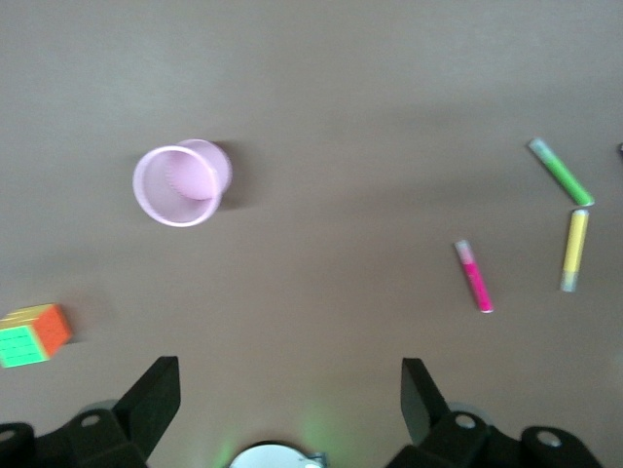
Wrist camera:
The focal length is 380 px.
- Which is further off, the spot at (224, 376) or the spot at (570, 114)? Format: JSON
- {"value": "spot at (224, 376)"}
- I'm trying to figure out if the spot at (133, 407) or the multicoloured puzzle cube located at (34, 333) is closer to the camera. Which? Format: JSON
- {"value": "spot at (133, 407)"}
- what is distance between the spot at (77, 375) and the spot at (133, 407)
Give it in centimetres. A rough figure will do. Format: JSON
- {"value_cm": 61}
- Check if the spot at (77, 375) is closer to camera than the spot at (20, 135). Format: JSON
- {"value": false}
- Is the spot at (406, 199) at less than 80 centimetres from the camera? Format: JSON
- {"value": true}
- Tell me the distance between the multicoloured puzzle cube located at (34, 333) and the spot at (406, 199). Give it in centimetres. A rough figure will do. Format: JSON
- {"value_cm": 54}
- Estimate depth: the spot at (256, 334). Give it in centimetres. A rough figure will do. Format: JSON
- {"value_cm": 59}
- Could you tell me how far apart the spot at (570, 114) and the spot at (224, 376) really are? Give it in centimetres. A rough figure will do. Format: JSON
- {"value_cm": 64}
